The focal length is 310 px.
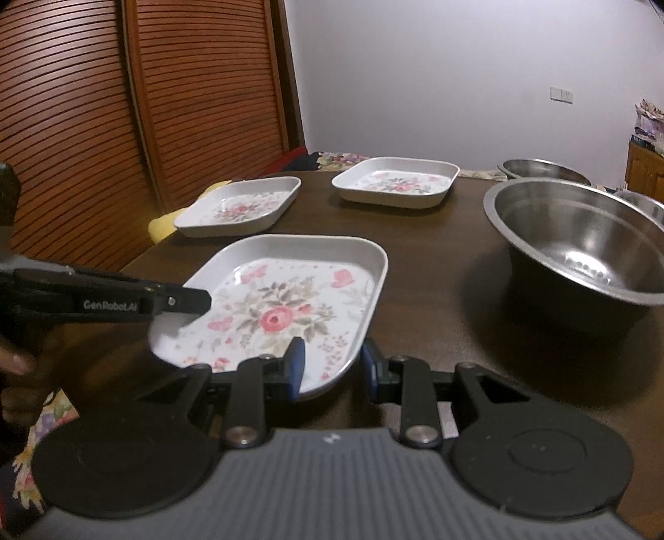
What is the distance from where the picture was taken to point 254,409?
67 mm

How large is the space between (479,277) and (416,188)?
7.61 inches

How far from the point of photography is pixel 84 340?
197 mm

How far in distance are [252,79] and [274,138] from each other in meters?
0.291

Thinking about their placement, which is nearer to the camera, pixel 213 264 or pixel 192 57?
pixel 213 264

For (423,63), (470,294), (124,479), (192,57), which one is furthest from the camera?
(423,63)

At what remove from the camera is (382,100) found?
1915mm

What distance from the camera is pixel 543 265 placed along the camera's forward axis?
12.7 centimetres

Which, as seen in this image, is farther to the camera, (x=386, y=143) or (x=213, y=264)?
(x=386, y=143)

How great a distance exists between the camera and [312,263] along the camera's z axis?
0.687 ft

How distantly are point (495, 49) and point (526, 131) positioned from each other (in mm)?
591

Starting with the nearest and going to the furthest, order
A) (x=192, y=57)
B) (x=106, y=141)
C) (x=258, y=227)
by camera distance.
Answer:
(x=258, y=227) → (x=106, y=141) → (x=192, y=57)

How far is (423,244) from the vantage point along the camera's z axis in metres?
0.264

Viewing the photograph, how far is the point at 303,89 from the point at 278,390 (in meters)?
2.508

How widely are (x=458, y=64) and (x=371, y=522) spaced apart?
2.211 metres

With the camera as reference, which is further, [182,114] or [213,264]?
[182,114]

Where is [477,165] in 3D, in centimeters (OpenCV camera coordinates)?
(98.9, -75.4, 188.9)

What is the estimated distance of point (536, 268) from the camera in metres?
0.141

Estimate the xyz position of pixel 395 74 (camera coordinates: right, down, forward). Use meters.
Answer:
(0.416, -1.366, 1.766)

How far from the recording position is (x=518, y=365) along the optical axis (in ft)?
0.479

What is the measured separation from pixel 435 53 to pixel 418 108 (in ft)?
1.412

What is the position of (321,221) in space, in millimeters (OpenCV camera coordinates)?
(-15, -56, 328)

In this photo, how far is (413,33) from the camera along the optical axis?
153.2 centimetres
